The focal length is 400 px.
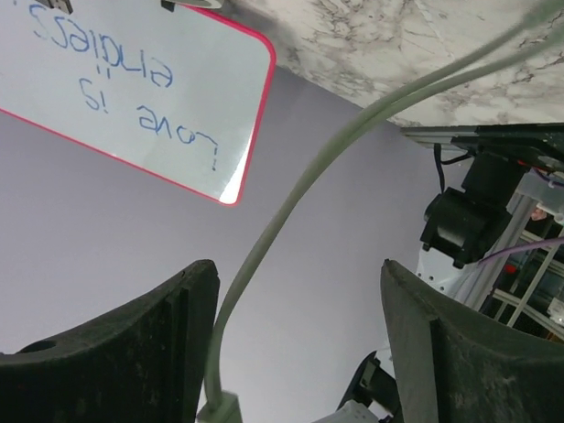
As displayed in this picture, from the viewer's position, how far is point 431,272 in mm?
505

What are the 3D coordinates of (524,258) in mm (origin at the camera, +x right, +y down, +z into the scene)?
(1406, 274, 2188)

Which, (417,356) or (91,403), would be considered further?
(417,356)

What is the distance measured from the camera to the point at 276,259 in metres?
0.82

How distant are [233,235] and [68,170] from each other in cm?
32.6

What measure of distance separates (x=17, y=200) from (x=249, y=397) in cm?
61.6

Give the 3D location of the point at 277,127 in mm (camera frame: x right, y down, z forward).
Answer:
(-6, -158, 758)

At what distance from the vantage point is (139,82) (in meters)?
0.52

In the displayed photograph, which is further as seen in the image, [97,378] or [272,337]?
[272,337]

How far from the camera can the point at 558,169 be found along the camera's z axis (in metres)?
0.43

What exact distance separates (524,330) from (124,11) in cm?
253.4

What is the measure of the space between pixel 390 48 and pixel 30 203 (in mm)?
728

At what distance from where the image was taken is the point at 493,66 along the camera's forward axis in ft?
0.87

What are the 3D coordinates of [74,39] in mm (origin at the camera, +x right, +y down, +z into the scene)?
(-250, -208, 500)

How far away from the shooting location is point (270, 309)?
84.1 cm

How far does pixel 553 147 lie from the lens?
0.39 m

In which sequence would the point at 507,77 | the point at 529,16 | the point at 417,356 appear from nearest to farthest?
the point at 417,356
the point at 529,16
the point at 507,77

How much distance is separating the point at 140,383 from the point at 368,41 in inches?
13.32

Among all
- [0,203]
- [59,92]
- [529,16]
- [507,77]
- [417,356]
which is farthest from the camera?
[0,203]

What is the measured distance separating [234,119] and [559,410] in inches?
19.53

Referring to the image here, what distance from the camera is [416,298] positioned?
98mm

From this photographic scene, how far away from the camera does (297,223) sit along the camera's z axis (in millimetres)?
801

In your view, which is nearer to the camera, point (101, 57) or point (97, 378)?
point (97, 378)
